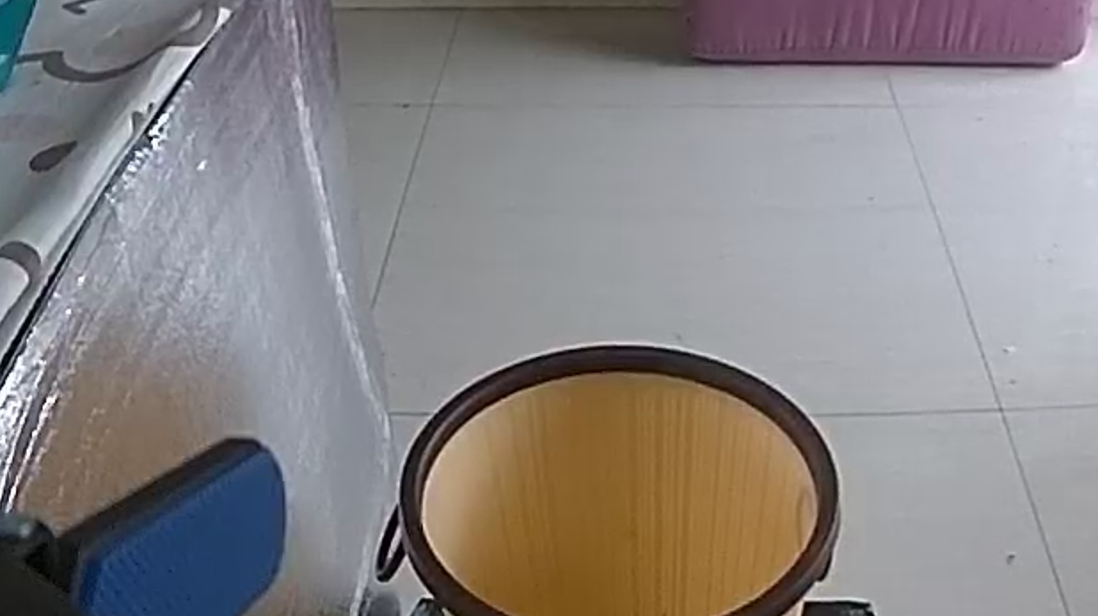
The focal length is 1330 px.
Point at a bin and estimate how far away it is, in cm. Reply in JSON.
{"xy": [620, 597], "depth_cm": 90.8}
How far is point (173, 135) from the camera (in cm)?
61.0
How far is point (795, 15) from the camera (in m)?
2.308
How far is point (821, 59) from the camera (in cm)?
235.1
